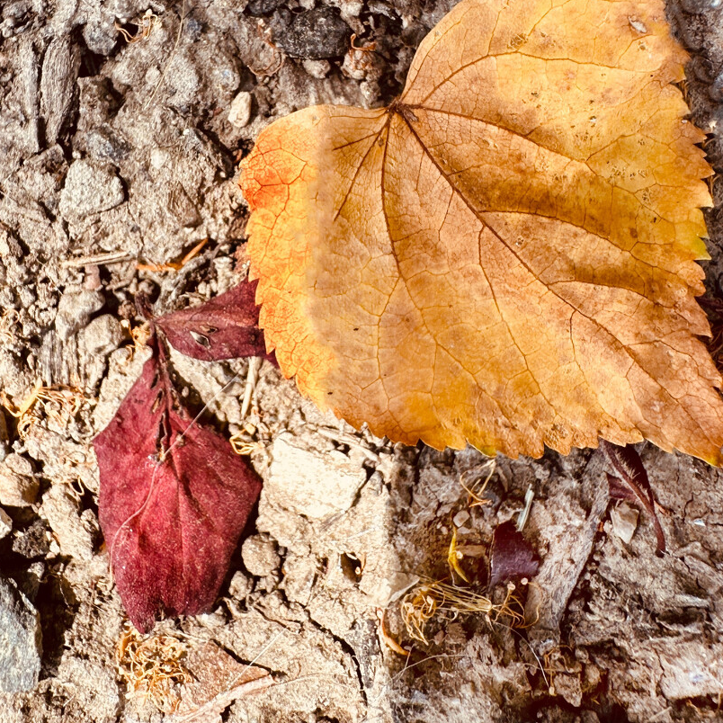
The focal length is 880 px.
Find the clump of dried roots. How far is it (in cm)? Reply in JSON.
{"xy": [456, 607], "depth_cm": 11.2}
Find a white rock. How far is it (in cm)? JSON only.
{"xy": [313, 480], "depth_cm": 11.4}
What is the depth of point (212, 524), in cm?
11.3
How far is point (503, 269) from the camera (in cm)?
9.9
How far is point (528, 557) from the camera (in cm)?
11.3
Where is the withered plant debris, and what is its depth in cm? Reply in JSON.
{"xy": [168, 498], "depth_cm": 11.4}
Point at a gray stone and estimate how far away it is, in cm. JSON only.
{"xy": [312, 34], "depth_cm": 11.0}
